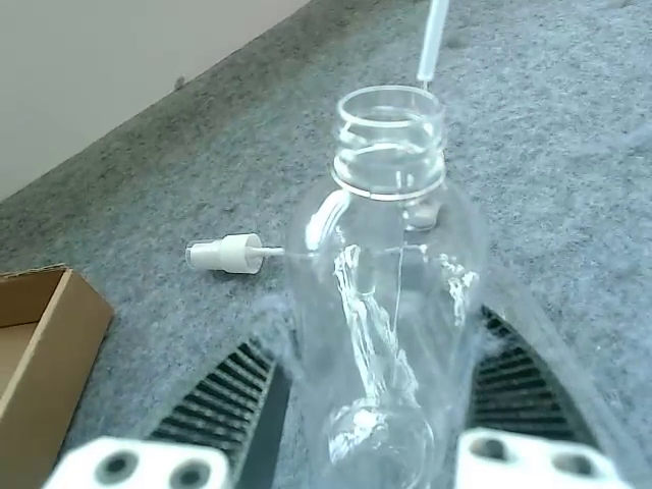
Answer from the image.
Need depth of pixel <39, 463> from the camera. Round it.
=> 0.20 m
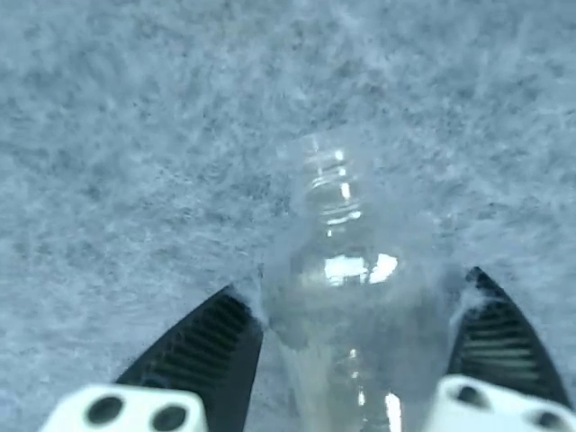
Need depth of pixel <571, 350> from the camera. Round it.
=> 0.13 m
